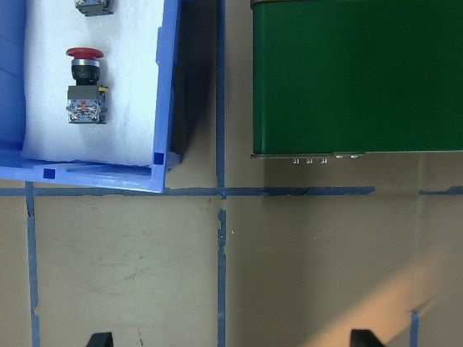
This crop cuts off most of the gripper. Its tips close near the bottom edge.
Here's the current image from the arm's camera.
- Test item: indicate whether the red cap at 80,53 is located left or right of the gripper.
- Left.
